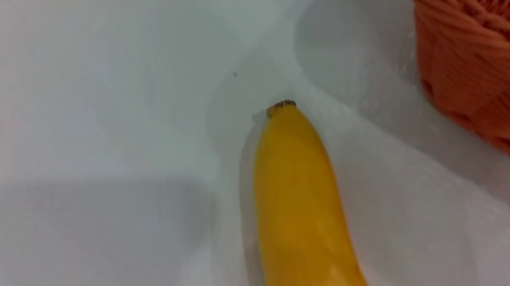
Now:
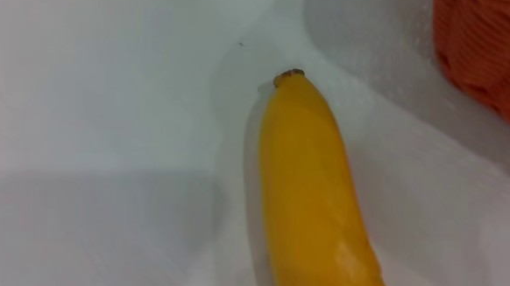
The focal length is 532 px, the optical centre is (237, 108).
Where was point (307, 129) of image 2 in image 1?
[299, 160]
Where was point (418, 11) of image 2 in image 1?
[404, 39]
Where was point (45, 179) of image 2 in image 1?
[50, 210]
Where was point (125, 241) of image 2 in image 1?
[128, 268]
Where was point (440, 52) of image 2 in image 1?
[424, 80]
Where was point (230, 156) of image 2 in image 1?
[227, 184]
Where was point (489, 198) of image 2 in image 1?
[473, 220]
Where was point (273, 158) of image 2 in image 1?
[268, 188]
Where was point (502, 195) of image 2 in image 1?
[486, 216]
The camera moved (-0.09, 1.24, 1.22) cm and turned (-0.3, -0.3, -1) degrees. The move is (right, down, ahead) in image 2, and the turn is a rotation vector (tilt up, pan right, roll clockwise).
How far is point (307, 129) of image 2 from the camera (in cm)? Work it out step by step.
Same point in image 1: (299, 160)
Lens distortion: small
With the camera's turn undone = (299, 160) rotated by (0.3, 0.3, 1) degrees = (301, 158)
Parallax in y = 158 - 129 = 29 px
Pixels from centre = 158 - 108 = 50 px
Depth = (focal length * move down - pixels from centre * move ahead) / parallax = (532 * 1.24 - 50 * 1.22) / 29 = (659.68 - 61) / 29 = 598.68 / 29 = 20.6 cm
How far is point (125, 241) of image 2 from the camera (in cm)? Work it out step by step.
Same point in image 1: (128, 268)
Lens distortion: small
With the camera's turn undone = (128, 268) rotated by (0.3, 0.3, 1) degrees = (128, 263)
Parallax in y = 263 - 241 = 22 px
Pixels from centre = 263 - 108 = 155 px
Depth = (focal length * move down - pixels from centre * move ahead) / parallax = (532 * 1.24 - 155 * 1.22) / 22 = (659.68 - 189.1) / 22 = 470.58 / 22 = 21.4 cm
